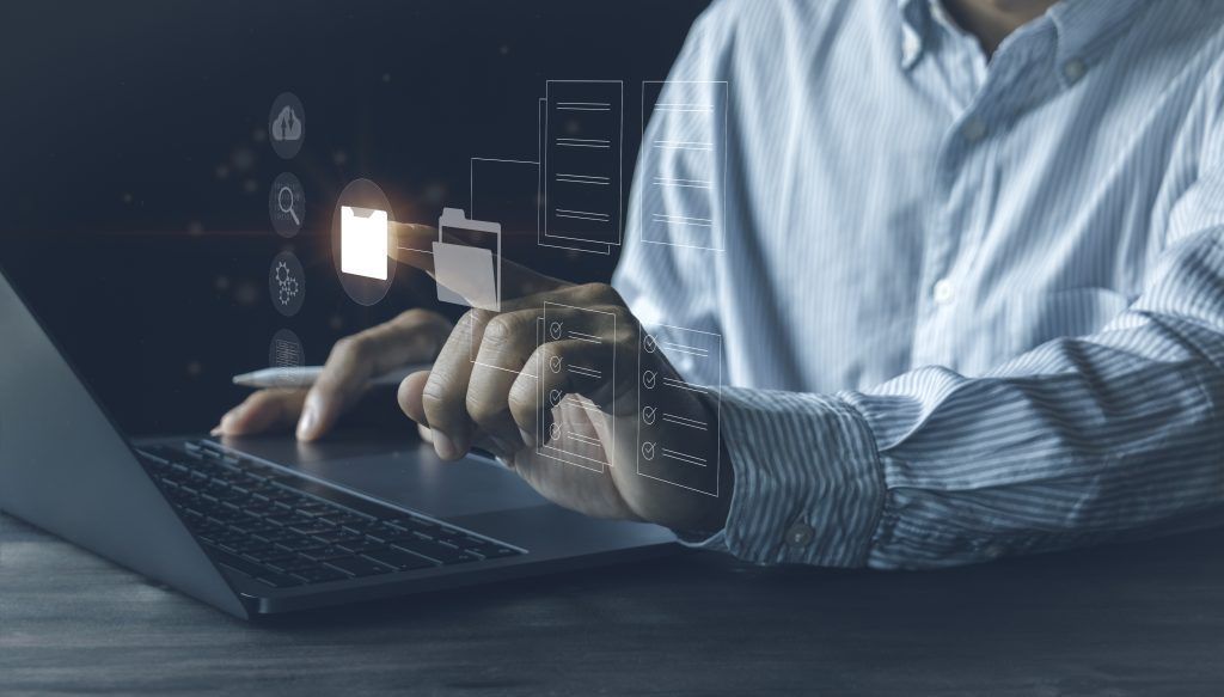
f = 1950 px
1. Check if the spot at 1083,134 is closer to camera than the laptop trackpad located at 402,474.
No
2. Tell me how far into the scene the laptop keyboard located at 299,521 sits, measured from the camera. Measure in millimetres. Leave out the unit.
804
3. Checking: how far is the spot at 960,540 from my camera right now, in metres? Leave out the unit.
0.829
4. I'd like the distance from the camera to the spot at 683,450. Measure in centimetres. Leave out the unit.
79.4
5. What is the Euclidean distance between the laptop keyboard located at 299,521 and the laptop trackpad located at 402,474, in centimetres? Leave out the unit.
8.5
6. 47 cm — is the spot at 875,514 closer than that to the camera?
No
